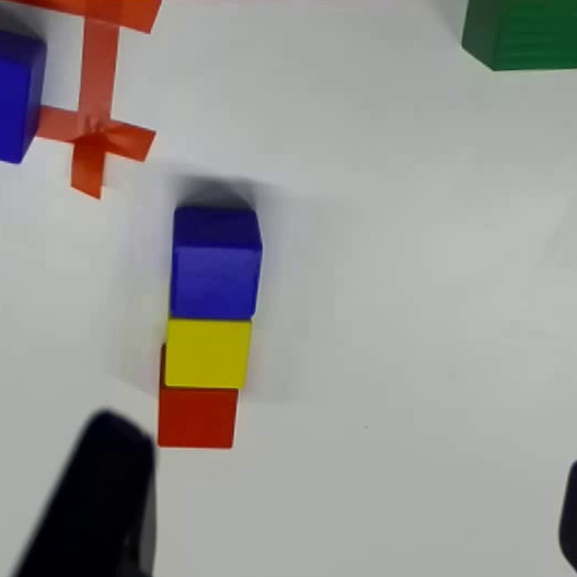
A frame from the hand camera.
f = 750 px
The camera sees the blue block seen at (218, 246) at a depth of 41 cm.
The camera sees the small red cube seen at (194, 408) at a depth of 48 cm.
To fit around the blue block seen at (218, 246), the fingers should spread 5 cm.
